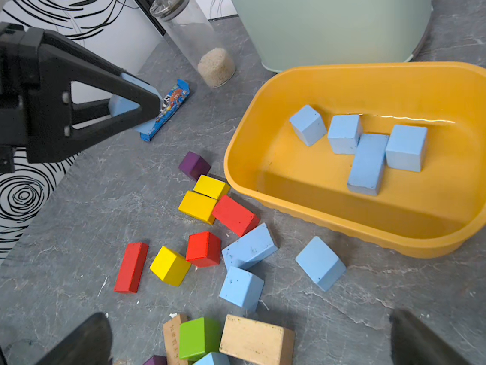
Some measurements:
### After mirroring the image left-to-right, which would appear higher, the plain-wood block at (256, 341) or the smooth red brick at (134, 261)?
the smooth red brick

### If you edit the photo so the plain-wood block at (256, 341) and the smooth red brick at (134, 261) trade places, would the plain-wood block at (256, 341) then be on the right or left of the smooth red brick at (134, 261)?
left

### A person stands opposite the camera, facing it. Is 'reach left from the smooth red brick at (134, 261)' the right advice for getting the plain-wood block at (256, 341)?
yes

